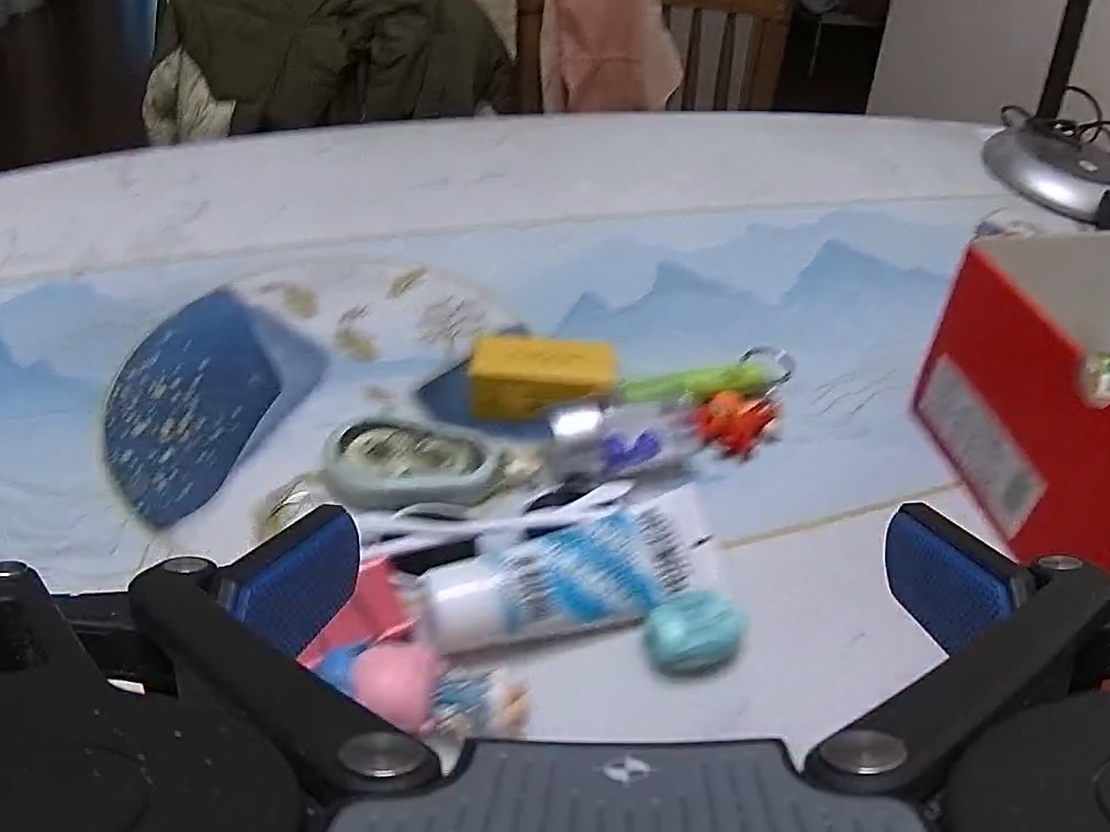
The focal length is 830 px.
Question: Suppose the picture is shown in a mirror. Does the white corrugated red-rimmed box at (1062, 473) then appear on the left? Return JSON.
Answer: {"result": "yes"}

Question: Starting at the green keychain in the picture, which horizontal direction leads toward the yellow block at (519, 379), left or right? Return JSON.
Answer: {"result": "left"}

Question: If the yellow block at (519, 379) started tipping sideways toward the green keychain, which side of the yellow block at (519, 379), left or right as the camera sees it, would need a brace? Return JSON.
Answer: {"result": "right"}

